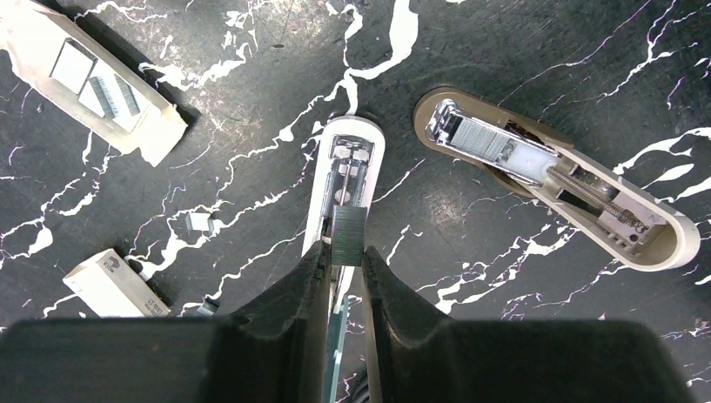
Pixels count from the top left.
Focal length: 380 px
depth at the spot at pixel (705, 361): 24.9 cm
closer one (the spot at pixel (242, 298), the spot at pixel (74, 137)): the spot at pixel (74, 137)
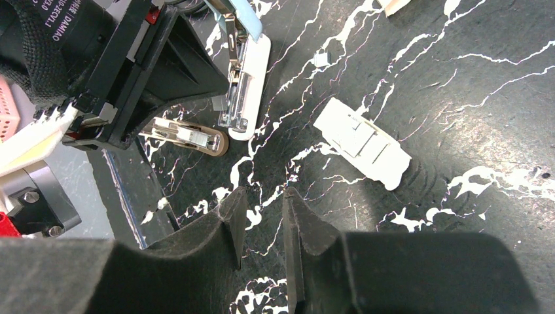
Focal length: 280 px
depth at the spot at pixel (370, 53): 22.4 cm
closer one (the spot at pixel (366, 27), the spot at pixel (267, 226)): the spot at pixel (366, 27)
